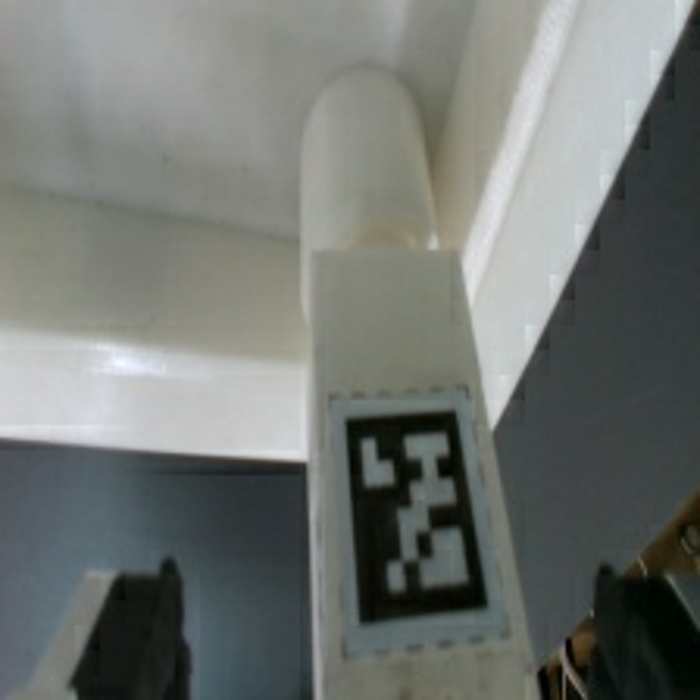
Say which is more distant from the camera: the spot at column 64, row 476 or the spot at column 448, row 251.
(A) the spot at column 64, row 476
(B) the spot at column 448, row 251
A
What's the distance to the spot at column 507, row 357 from the camera position?
(A) 18.5 cm
(B) 13.1 cm
B
Depth reading at the spot at column 610, row 117?
(A) 9.8 cm
(B) 5.7 cm
(C) 3.4 cm
(D) 16.6 cm
A
Compute the depth of the spot at column 617, row 164 in camera coordinates.
(A) 4.7 cm
(B) 22.5 cm
(C) 10.3 cm
(D) 49.2 cm
C
Which has the larger depth value, the spot at column 670, row 254 or the spot at column 407, row 317?
(A) the spot at column 670, row 254
(B) the spot at column 407, row 317
A
